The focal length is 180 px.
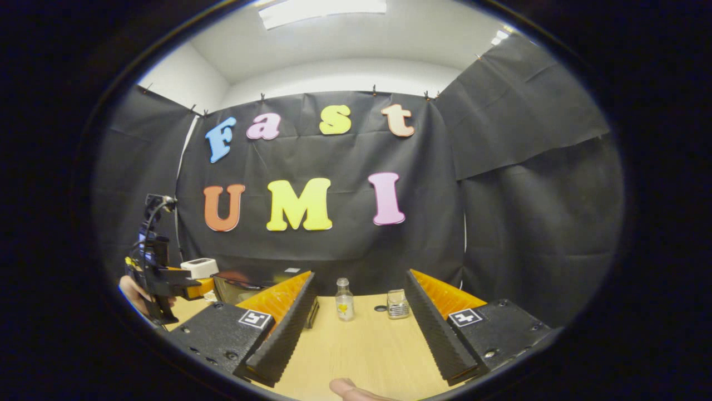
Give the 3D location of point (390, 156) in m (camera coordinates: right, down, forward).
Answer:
(0.201, -0.319, 1.005)

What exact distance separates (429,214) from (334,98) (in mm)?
1064

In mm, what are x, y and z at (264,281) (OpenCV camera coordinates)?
(-293, 280, 471)

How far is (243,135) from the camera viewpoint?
0.926 metres

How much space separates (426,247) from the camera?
92.5cm

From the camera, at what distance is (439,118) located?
3.426 ft

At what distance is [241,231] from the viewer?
85.8 cm

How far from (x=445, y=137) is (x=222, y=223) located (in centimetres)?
154.4

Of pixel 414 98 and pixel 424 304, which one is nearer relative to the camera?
pixel 424 304

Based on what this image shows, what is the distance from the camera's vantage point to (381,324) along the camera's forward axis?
1.524 ft

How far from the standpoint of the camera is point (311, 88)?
1050mm

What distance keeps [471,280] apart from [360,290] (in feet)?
2.128

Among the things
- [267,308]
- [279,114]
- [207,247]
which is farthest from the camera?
[279,114]

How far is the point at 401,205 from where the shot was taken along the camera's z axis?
0.951m

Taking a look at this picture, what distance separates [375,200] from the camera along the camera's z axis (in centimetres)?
94.9

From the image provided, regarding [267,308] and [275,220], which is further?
[275,220]

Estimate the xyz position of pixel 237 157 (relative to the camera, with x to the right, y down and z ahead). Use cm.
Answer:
(-74.1, -32.9, 90.6)

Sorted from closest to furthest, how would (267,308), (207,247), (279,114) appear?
(267,308), (207,247), (279,114)

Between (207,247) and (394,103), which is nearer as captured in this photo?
(207,247)

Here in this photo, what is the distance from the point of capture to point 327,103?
103.0 centimetres

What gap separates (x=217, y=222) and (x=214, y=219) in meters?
0.036

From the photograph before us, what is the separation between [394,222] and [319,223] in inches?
15.60

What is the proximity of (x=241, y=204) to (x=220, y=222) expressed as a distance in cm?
19.6
